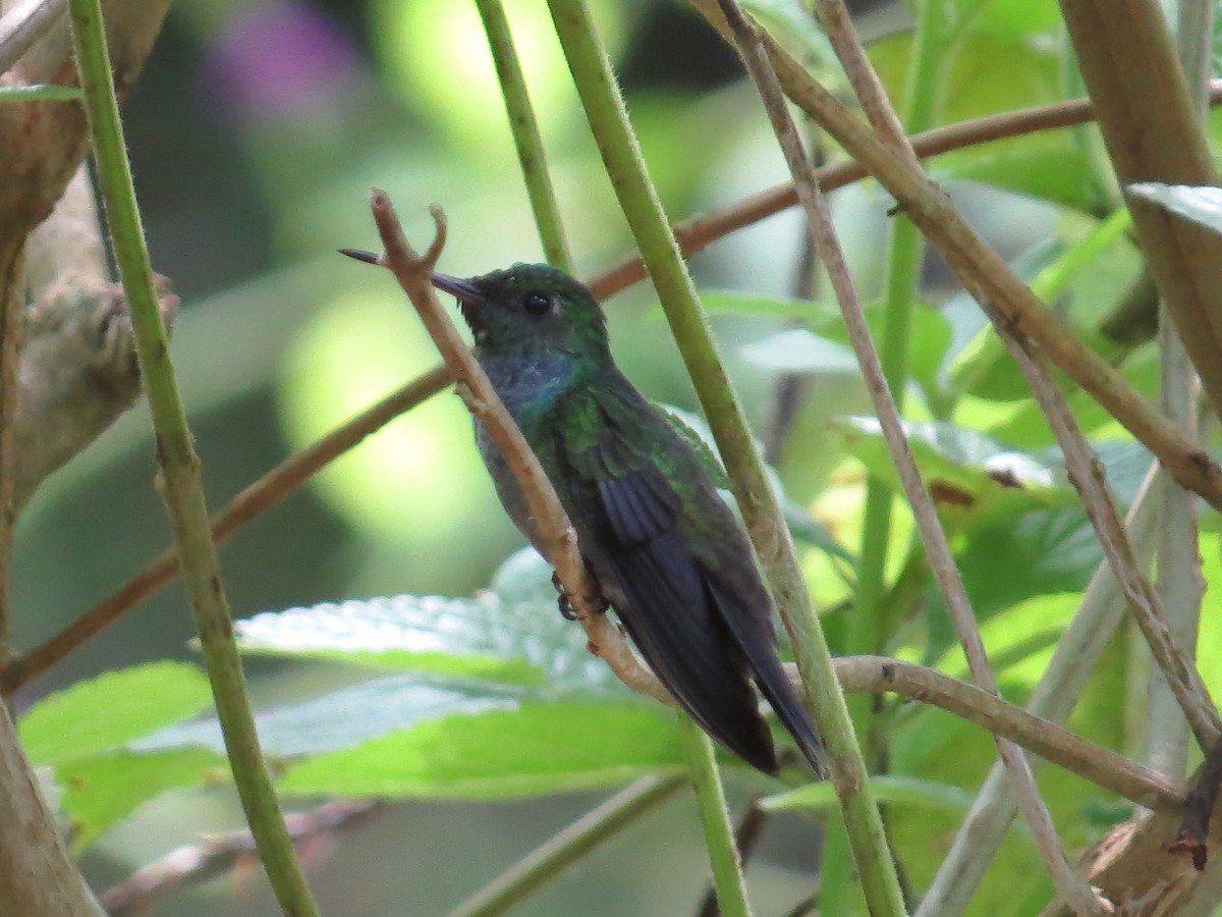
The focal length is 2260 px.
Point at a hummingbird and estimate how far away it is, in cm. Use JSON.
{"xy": [630, 506], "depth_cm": 33.7}
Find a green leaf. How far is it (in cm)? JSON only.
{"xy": [503, 753], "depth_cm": 33.8}
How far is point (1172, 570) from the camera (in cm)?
29.0
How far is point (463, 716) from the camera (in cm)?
33.6
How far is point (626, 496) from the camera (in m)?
0.34
